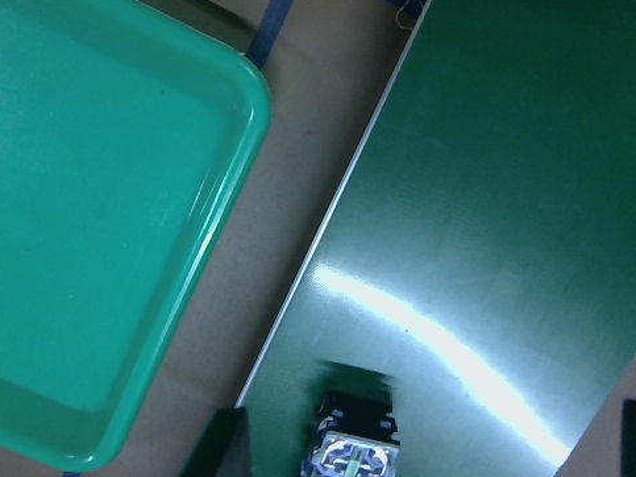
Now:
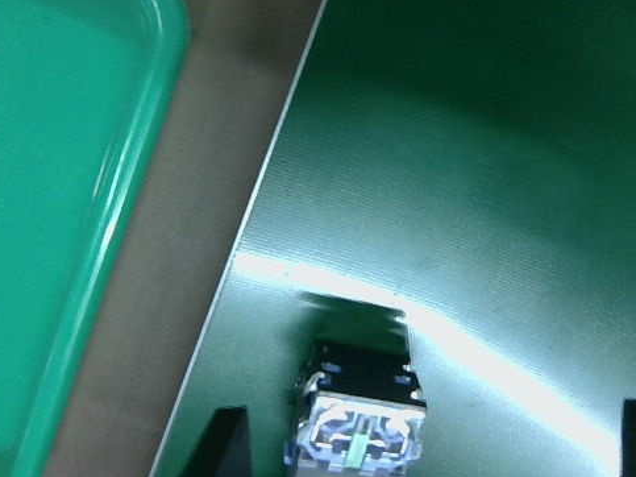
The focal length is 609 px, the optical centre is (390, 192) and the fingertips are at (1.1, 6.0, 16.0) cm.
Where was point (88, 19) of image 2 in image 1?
[194, 94]
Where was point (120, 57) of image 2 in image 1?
[215, 122]
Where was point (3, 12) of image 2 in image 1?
[132, 87]
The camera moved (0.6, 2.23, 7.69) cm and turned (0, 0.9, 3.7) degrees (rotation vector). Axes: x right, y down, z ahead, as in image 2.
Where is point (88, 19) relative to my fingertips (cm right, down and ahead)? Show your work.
In image 1: (194, 94)
Lens distortion: small
Corrected for the turn = (194, 94) rotated by (0, -0.9, -3.7) degrees = (177, 107)
Shift in x = 177 - 88 = 89 px
Pixels from centre = 177 - 390 = -213 px
Depth = (focal length * move right - pixels from centre * move ahead) / shift = (609 * 0.6 - (-213) * 7.69) / 89 = (365.4 - (-1637.97)) / 89 = 2003.37 / 89 = 22.5 cm
Right of the camera = (x - centre x) * depth / focal length = (88 - 390) * 22.5 / 609 = -11.2 cm
Down from the camera = (y - centre y) * depth / focal length = (19 - 192) * 22.5 / 609 = -6.4 cm
Offset = (right, down, depth) - fingertips = (-11.2, -6.4, 22.5) - (1.1, 6.0, 16.0) = (-12.3, -12.4, 6.5) cm
Is that point where the fingertips would close? no
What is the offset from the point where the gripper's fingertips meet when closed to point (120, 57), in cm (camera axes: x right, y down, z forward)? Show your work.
In image 1: (215, 122)
Lens distortion: small
Corrected for the turn = (215, 122) rotated by (0, -0.9, -3.7) degrees = (200, 133)
Shift in x = 200 - 120 = 80 px
Pixels from centre = 200 - 390 = -190 px
Depth = (focal length * move right - pixels from centre * move ahead) / shift = (609 * 0.6 - (-190) * 7.69) / 80 = (365.4 - (-1461.1)) / 80 = 1826.5 / 80 = 22.8 cm
Right of the camera = (x - centre x) * depth / focal length = (120 - 390) * 22.8 / 609 = -10.1 cm
Down from the camera = (y - centre y) * depth / focal length = (57 - 192) * 22.8 / 609 = -5.1 cm
Offset = (right, down, depth) - fingertips = (-10.1, -5.1, 22.8) - (1.1, 6.0, 16.0) = (-11.2, -11.1, 6.8) cm
Is that point where the fingertips would close? no
